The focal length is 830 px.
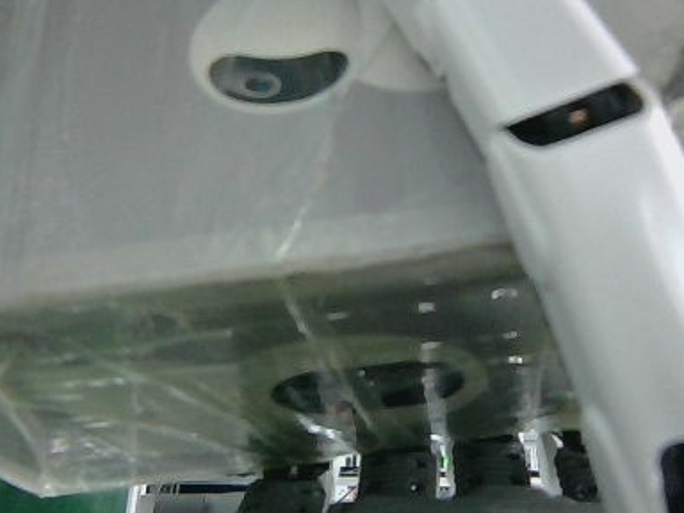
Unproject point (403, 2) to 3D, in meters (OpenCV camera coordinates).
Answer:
(0.009, -0.039, 0.126)

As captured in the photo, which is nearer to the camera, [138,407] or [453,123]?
[453,123]

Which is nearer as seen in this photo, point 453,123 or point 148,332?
point 453,123

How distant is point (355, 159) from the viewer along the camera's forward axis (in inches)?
5.10

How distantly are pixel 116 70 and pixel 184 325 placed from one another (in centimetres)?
5.1

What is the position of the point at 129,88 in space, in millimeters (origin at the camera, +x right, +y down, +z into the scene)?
(-36, -29, 145)

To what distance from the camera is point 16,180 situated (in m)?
0.122

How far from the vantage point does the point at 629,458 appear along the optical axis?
0.259 feet

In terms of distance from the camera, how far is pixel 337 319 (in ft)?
0.421

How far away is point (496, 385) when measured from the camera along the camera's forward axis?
14.1 centimetres

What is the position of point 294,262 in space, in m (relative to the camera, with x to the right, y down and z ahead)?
(-0.006, 0.001, 0.113)

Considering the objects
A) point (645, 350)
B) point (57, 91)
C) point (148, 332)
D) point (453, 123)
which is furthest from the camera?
point (57, 91)

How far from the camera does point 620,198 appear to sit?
0.278ft

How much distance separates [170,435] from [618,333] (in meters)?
0.120

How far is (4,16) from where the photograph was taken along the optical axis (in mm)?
143

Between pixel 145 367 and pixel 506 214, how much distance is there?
8.2 cm

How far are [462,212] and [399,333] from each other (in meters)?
0.039

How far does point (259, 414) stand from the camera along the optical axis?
161 millimetres

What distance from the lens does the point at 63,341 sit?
12.8 centimetres

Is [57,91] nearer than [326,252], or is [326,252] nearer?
[326,252]

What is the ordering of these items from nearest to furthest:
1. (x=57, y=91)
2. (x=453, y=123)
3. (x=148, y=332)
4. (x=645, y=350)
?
(x=645, y=350), (x=453, y=123), (x=148, y=332), (x=57, y=91)

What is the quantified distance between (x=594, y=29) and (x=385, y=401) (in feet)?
0.280
